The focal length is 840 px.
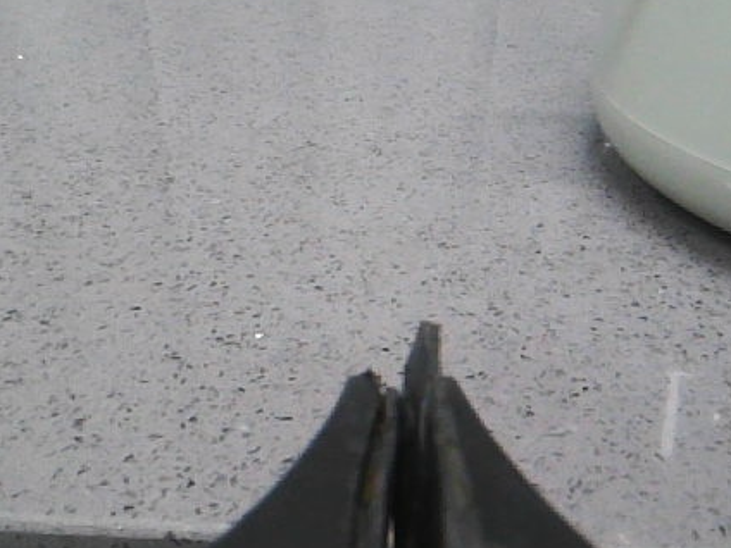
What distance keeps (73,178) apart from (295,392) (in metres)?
0.155

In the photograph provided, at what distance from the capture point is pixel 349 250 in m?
0.288

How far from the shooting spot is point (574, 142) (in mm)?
379

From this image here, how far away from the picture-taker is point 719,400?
0.225 meters

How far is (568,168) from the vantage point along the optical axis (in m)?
0.354

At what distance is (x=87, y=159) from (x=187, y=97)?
3.17 inches

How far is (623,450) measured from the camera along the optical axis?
0.683ft

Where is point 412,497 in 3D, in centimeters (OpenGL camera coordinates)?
(0.6, -2.9, -11.0)

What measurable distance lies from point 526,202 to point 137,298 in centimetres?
15.0

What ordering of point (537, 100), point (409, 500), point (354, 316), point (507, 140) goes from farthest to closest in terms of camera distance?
point (537, 100) → point (507, 140) → point (354, 316) → point (409, 500)

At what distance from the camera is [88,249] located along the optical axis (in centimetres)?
28.4

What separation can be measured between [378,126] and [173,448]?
21.7cm

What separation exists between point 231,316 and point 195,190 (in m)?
0.087

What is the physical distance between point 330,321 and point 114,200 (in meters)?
0.110

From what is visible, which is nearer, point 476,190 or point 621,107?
point 621,107

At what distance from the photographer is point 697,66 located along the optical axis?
0.873ft

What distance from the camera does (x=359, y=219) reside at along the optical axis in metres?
0.307

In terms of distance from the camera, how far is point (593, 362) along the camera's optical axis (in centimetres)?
23.8

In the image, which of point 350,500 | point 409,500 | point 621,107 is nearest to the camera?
point 350,500

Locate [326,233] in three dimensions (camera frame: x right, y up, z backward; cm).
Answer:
(-1.4, 1.4, -29.8)

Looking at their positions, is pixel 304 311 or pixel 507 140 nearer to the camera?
pixel 304 311

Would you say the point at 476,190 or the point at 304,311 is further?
the point at 476,190

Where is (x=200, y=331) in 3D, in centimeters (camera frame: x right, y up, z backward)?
(-4.7, -1.6, -24.6)
